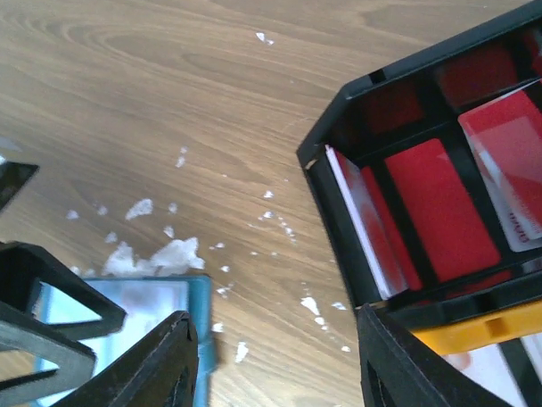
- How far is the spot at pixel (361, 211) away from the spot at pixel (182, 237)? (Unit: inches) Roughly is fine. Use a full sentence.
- Taking depth into account, the spot at pixel (361, 211) and the spot at pixel (182, 237) are 6 inches apart.
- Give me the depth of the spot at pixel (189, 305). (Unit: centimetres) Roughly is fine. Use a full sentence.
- The spot at pixel (189, 305) is at a depth of 25 centimetres.
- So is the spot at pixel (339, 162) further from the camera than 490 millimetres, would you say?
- No.
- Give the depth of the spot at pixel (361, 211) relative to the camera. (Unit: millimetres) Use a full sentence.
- Looking through the camera, the spot at pixel (361, 211) is about 193 millimetres away.
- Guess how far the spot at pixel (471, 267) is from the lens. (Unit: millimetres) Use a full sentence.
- The distance from the camera to the spot at pixel (471, 267) is 203 millimetres.
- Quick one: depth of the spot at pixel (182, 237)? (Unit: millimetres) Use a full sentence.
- Looking through the camera, the spot at pixel (182, 237) is about 274 millimetres away.
